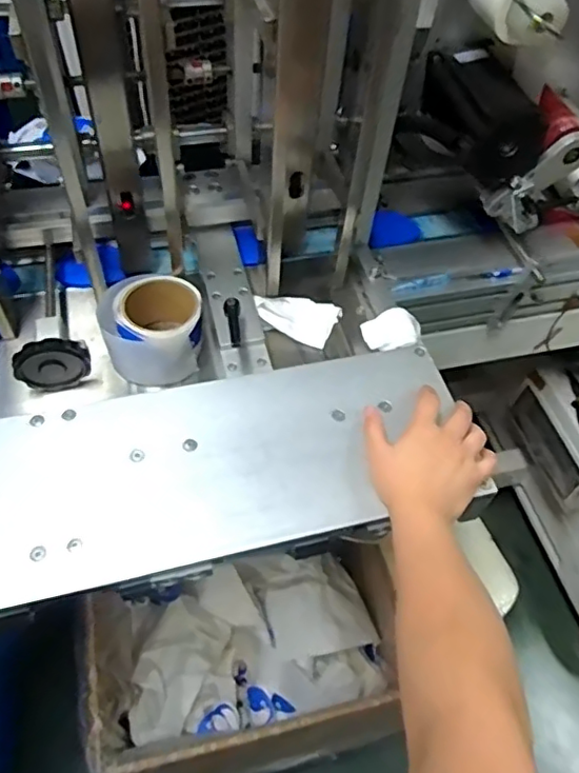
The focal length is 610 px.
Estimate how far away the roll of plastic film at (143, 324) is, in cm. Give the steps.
Edges: (149, 274), (149, 387)
True size ≈ 12.7 cm
Apparent size = 387 - 274 = 113 px
Distance = focal length × true size / apparent size = 610 × 12.7 / 113 = 68.6 cm
